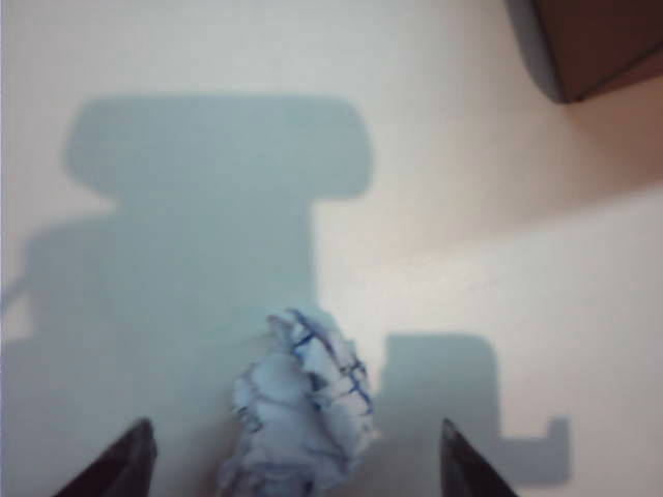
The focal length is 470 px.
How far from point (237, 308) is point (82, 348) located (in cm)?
4.6

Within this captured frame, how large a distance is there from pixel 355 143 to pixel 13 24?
0.343ft

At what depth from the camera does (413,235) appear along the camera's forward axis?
0.133 meters

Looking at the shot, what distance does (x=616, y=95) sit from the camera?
131 millimetres

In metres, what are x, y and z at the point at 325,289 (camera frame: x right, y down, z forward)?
(-0.004, 0.011, 0.134)

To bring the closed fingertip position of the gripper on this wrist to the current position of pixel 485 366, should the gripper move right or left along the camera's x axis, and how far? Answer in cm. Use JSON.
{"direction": "right", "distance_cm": 5.0}

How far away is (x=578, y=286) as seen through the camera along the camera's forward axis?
0.436 feet

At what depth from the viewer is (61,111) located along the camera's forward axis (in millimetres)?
135

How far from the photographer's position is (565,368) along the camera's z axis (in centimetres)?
13.4

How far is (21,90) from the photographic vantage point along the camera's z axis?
5.32 inches

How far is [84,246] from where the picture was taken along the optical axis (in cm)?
13.6

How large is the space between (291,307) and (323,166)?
0.136 feet

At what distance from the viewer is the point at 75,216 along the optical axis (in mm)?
135

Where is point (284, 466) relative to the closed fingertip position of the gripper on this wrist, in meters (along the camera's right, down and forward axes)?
(-0.004, 0.014, 0.018)

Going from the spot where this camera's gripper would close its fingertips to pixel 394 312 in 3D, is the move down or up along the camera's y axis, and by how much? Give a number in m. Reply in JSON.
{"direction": "up", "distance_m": 0.020}

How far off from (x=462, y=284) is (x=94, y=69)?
12.1 cm

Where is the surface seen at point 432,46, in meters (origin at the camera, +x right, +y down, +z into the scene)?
(0.026, -0.057, 0.132)

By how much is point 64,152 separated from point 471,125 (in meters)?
0.116

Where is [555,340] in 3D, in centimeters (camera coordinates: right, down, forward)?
(6.1, 2.6, 13.3)

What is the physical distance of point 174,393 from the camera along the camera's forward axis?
136 mm

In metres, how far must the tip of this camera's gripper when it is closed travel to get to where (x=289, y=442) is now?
0.021

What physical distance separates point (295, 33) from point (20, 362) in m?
0.123
